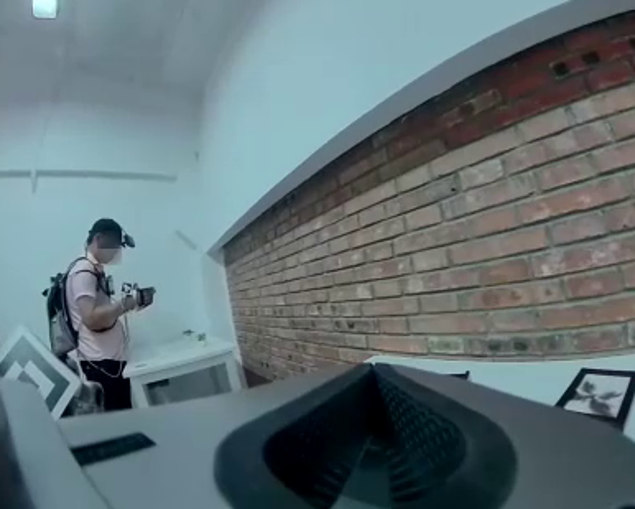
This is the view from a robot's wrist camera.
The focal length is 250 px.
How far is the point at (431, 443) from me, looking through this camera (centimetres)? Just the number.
6.3
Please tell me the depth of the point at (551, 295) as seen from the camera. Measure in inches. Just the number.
14.2
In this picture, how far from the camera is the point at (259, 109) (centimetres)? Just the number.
111.6
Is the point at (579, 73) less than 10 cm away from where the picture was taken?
no
